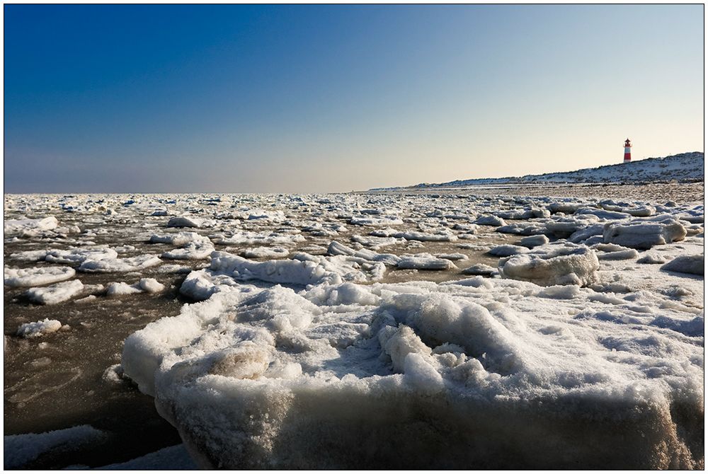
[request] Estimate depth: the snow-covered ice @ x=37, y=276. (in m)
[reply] 4.45 meters
